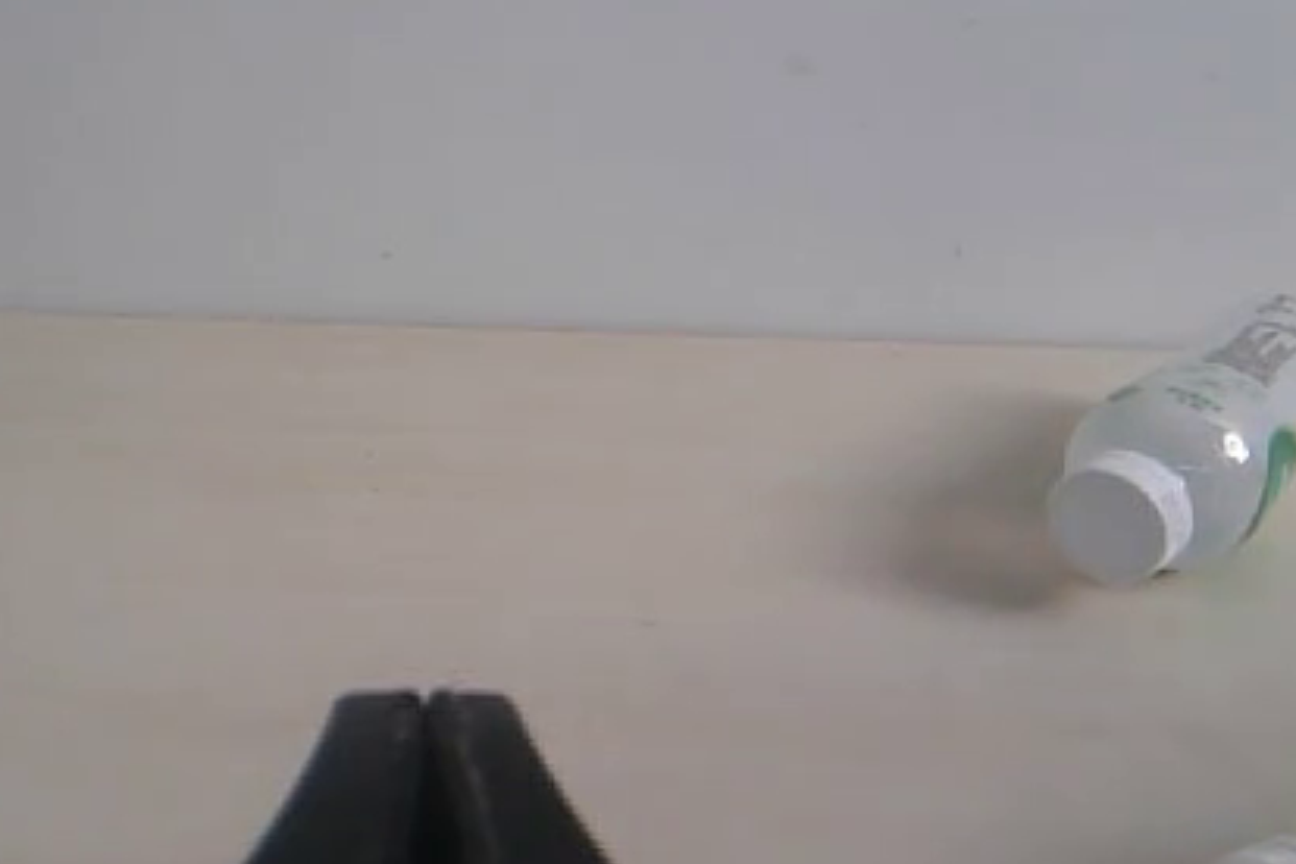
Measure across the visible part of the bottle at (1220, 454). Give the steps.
Actual size ~ 5.7 cm
Opposite edges: (1165, 368), (1262, 518)
Size in pixels = sqrt((1262 - 1165)**2 + (518 - 368)**2) = 179 px
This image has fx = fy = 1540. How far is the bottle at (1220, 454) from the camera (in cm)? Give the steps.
Distance from the camera = focal length * actual size / size in pixels = 1540 * 5.7 / 179 = 49.0 cm
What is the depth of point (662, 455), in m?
0.600
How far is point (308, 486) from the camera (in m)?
0.574
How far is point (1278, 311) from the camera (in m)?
0.582
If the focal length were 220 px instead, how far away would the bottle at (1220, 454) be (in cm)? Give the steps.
Distance from the camera = focal length * actual size / size in pixels = 220 * 5.7 / 179 = 7.0 cm
